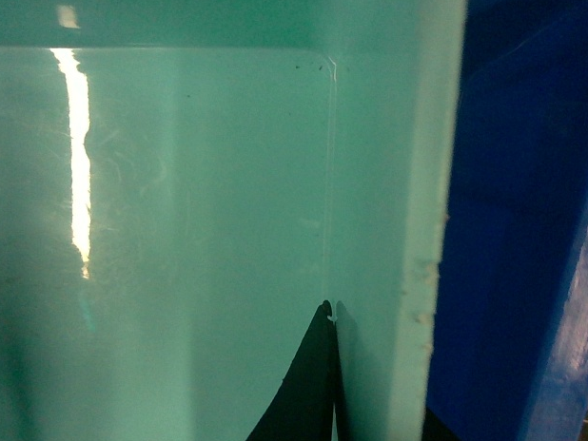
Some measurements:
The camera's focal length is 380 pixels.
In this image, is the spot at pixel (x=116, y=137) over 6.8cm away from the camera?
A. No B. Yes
B
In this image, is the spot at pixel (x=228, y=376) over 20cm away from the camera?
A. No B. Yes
A
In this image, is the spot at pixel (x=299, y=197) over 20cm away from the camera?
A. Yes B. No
B
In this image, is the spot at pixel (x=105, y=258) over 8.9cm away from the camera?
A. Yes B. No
A
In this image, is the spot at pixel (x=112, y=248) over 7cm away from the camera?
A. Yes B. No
A
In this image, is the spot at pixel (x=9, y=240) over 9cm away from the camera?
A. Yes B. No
A
